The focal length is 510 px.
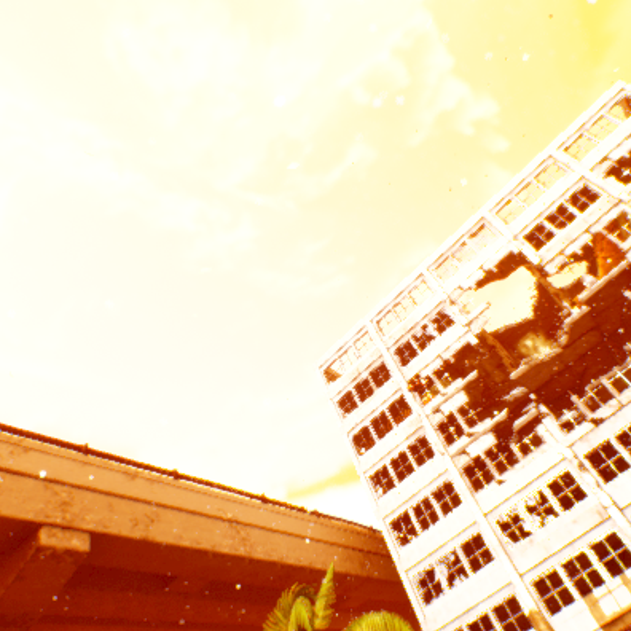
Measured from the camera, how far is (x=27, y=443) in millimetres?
18164

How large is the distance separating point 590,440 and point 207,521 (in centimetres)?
1694

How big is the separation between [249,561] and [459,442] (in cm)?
1175

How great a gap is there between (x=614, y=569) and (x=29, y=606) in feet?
80.6

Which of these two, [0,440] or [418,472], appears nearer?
[0,440]

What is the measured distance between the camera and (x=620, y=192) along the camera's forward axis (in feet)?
83.7

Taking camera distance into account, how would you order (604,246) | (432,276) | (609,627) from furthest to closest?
1. (432,276)
2. (604,246)
3. (609,627)

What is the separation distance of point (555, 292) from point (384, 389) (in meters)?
12.2

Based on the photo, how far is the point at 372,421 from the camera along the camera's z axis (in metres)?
30.1

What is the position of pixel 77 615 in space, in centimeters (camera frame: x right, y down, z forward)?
(-1000, 1280, 2145)

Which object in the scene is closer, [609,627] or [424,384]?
[609,627]

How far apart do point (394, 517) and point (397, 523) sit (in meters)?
1.55

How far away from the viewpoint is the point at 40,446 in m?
18.4

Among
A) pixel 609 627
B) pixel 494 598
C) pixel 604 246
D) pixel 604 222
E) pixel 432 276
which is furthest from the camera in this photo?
pixel 432 276

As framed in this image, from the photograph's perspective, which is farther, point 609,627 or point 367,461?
point 367,461

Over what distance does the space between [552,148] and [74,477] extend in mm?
29679

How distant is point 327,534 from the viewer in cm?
2680

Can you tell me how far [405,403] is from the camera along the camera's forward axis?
102 ft

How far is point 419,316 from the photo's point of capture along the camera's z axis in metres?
31.1

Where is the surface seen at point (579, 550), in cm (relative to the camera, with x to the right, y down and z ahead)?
(1087, 965, 1940)

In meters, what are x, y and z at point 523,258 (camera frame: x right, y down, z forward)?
(12.80, -3.36, 30.56)

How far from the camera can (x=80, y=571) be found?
66.0 ft

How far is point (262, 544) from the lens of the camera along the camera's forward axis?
23029mm
